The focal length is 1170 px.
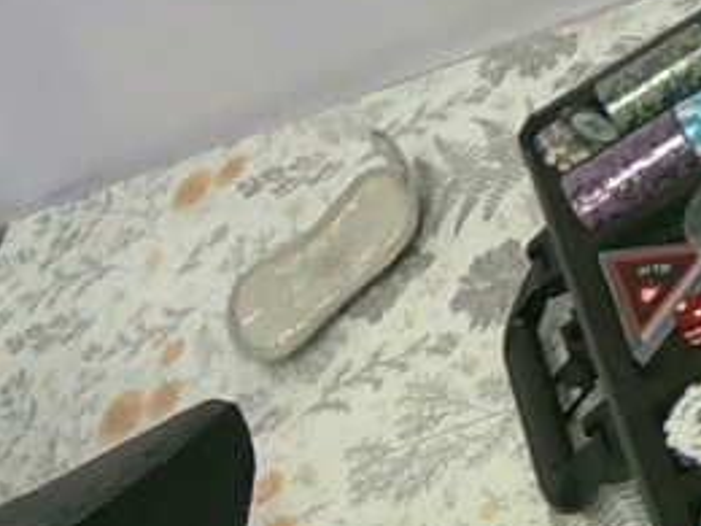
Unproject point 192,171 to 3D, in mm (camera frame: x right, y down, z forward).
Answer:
(-120, -73, 981)

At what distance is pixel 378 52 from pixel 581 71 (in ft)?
0.59

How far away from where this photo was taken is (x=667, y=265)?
547mm

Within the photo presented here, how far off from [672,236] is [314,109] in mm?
430

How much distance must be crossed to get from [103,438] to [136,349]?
7.0 centimetres

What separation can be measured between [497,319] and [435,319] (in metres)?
0.05

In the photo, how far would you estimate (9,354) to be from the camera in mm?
991

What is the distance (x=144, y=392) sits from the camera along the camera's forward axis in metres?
0.85

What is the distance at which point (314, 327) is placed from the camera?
0.75 metres

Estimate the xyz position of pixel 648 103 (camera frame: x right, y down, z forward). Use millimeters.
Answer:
(159, -85, 606)

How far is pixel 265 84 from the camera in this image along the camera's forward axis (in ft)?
3.04

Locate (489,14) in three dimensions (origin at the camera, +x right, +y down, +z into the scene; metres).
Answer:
(0.100, -0.175, 0.823)

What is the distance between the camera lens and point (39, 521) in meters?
0.11

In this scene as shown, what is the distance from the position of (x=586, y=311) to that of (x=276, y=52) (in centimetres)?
41.4

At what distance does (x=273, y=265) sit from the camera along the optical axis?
80.7cm

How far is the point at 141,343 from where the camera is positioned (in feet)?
2.91

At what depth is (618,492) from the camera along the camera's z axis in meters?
0.55
